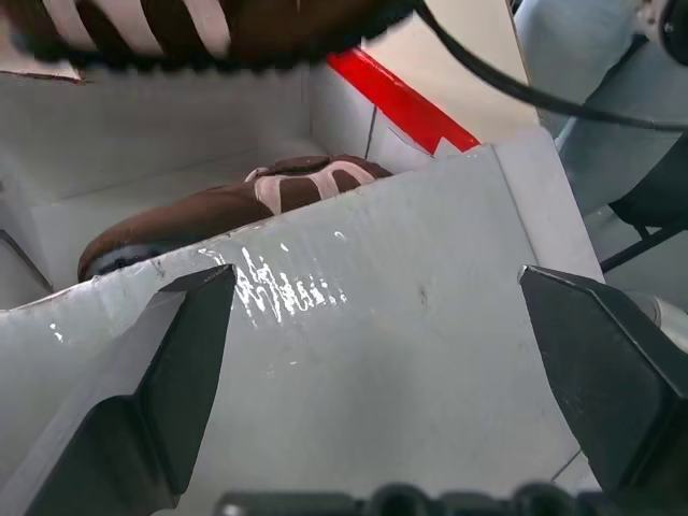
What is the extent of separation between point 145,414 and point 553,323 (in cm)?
8.2

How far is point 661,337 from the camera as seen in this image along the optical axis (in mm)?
70

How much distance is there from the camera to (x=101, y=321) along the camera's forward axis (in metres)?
0.116

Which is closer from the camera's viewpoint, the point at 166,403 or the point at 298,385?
the point at 166,403

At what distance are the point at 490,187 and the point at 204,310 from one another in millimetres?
136

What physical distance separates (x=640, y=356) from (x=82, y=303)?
12.8 centimetres

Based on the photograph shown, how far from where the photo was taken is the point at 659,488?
0.210 feet

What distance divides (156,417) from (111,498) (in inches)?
0.48

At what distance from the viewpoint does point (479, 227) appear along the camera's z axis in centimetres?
17.3

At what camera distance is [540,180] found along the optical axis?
0.179 meters

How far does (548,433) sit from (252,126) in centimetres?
25.7

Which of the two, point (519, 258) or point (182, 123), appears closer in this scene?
point (519, 258)

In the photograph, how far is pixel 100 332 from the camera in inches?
4.53

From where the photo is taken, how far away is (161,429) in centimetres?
6.6

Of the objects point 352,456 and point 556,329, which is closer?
point 556,329

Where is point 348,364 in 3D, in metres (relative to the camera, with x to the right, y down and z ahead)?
(0.002, 0.035, 0.141)

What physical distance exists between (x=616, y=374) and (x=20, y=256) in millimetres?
235

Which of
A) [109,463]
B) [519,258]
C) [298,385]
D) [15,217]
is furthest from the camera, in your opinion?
[15,217]

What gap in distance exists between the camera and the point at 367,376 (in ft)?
0.468

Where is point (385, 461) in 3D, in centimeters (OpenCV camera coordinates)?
(1.4, 6.7, 14.1)

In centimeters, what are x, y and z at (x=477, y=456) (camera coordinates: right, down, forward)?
(5.0, 7.3, 15.6)

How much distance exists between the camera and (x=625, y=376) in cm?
6.9

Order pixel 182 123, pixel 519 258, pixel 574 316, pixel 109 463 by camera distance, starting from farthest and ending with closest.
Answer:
pixel 182 123 > pixel 519 258 > pixel 574 316 > pixel 109 463
